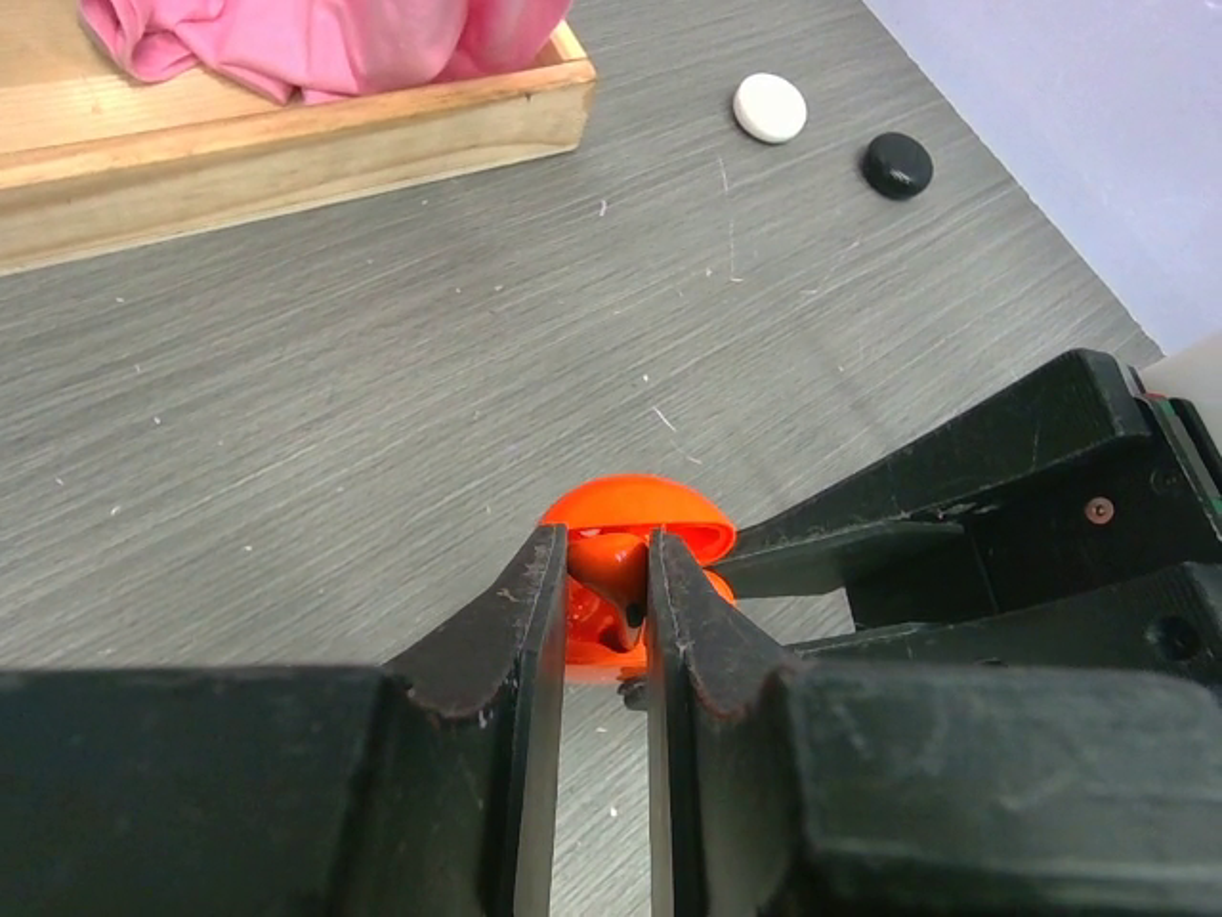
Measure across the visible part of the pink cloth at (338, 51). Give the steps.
Physical size ≈ 20.7 cm
Edges: (107, 51), (539, 51)
Size in the image = 539 - 107 = 432 px
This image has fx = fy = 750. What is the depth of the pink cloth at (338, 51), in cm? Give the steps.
Distance from the camera = focal length · physical size / size in the image = 750 · 20.7 / 432 = 35.9 cm
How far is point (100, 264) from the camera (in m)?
0.338
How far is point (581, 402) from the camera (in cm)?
38.2
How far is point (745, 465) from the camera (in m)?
0.396
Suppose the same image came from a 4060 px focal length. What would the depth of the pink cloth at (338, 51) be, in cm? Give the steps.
Distance from the camera = focal length · physical size / size in the image = 4060 · 20.7 / 432 = 194.5 cm
